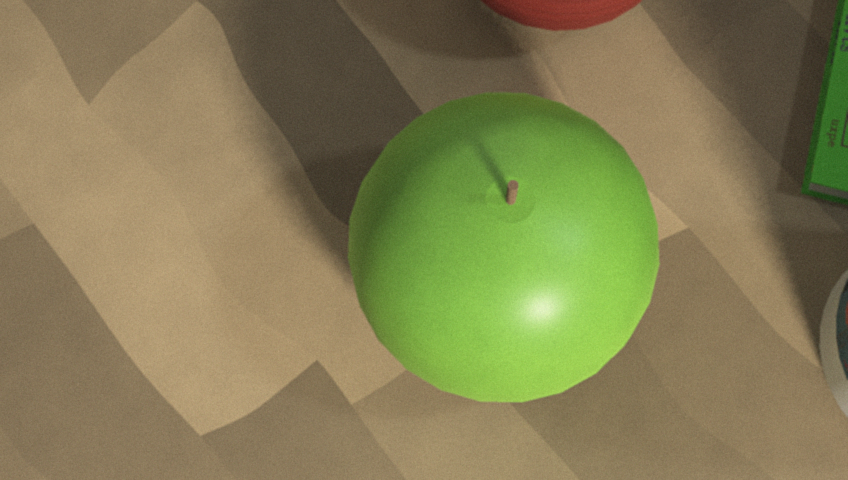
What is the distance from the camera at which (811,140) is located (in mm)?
364

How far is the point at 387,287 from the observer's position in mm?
291

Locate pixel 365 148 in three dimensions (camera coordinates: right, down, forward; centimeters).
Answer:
(-1.8, -2.8, 36.6)

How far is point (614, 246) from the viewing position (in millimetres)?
285

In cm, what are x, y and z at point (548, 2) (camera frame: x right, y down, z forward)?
(3.5, -6.7, 33.6)

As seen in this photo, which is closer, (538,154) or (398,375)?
(538,154)

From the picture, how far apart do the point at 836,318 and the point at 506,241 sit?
112mm

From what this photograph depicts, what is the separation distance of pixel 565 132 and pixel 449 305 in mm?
52

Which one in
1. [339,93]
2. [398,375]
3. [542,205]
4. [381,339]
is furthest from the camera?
[339,93]

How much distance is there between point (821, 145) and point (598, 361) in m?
0.109

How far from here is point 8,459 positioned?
33.9 cm

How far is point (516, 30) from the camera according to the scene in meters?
0.378

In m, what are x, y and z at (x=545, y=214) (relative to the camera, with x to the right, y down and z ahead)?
(0.029, -0.006, 0.280)

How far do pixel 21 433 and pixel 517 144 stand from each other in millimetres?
168

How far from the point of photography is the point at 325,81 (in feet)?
1.224

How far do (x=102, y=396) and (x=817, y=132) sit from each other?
228 millimetres

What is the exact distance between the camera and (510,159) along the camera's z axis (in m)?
0.285

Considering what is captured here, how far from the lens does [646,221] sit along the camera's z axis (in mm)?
297

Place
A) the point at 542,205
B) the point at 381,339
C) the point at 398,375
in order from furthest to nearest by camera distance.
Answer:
the point at 398,375, the point at 381,339, the point at 542,205

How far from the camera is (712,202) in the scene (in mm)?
360

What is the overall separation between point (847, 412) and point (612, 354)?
8.2 cm

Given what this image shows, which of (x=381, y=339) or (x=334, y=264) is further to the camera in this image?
(x=334, y=264)
